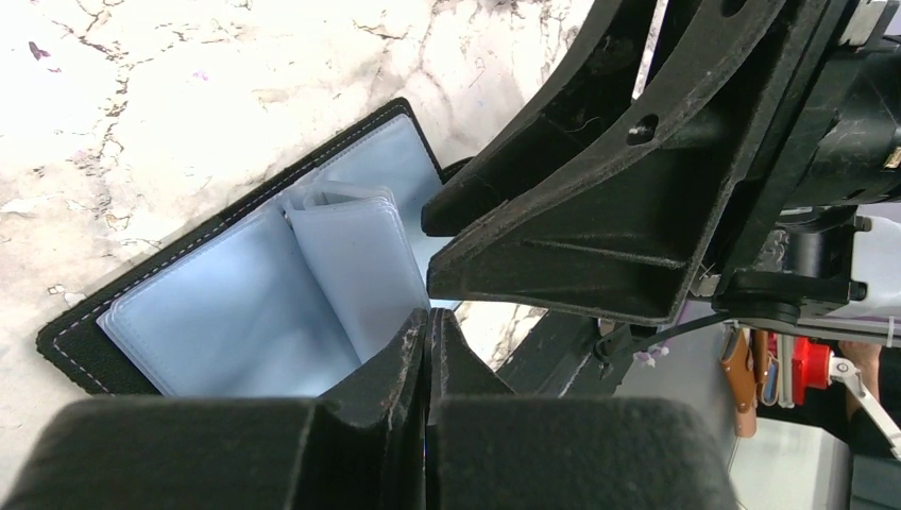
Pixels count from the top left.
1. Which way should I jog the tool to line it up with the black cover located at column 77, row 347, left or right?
Horizontally, the black cover located at column 77, row 347 is offset from the gripper to the left.
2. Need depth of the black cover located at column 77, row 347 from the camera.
Along the camera's viewing axis, the black cover located at column 77, row 347 is 4.8 inches out.
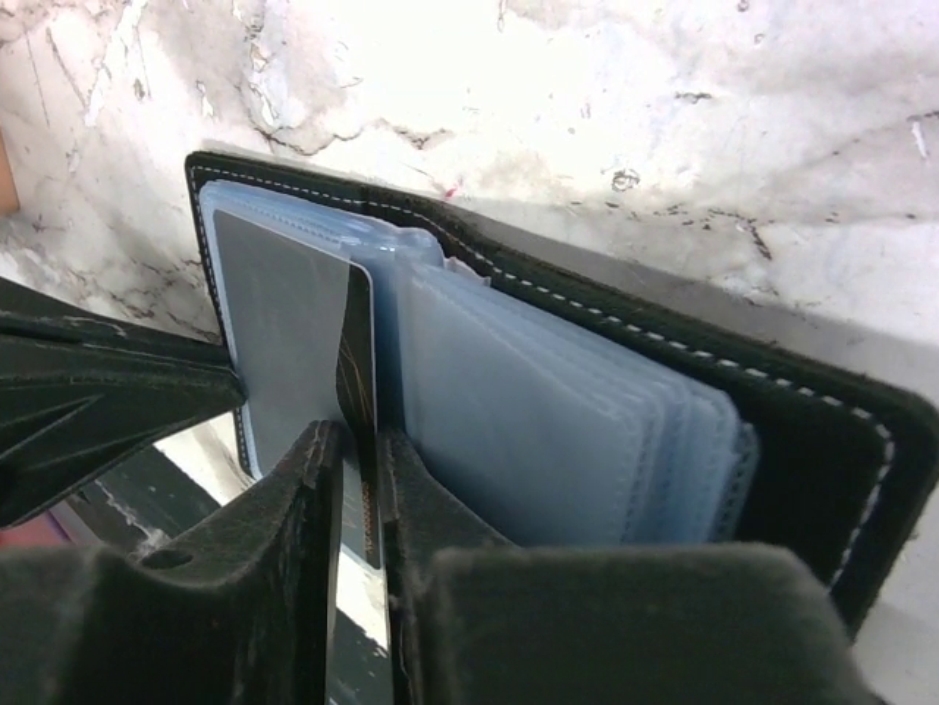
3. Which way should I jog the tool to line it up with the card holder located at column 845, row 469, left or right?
Horizontally, the card holder located at column 845, row 469 is offset from the gripper to the right.
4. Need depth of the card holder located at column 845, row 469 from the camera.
Along the camera's viewing axis, the card holder located at column 845, row 469 is 3.1 inches out.
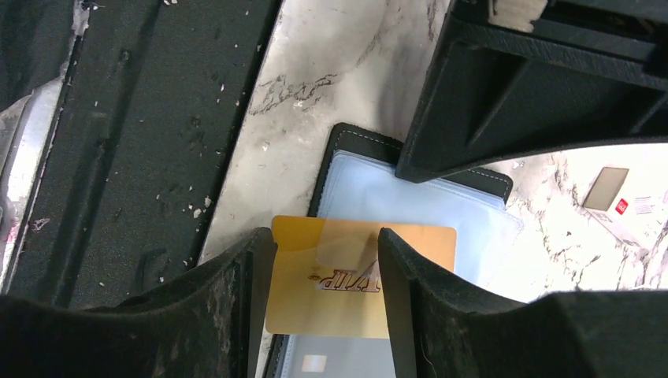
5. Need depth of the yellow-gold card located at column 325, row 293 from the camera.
Along the camera's viewing axis, the yellow-gold card is 6.2 inches out.
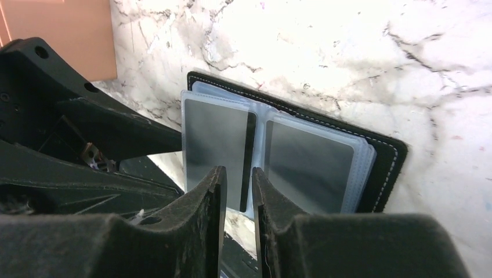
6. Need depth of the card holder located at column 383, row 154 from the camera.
Along the camera's viewing axis, the card holder located at column 383, row 154 is 4.7 inches out.
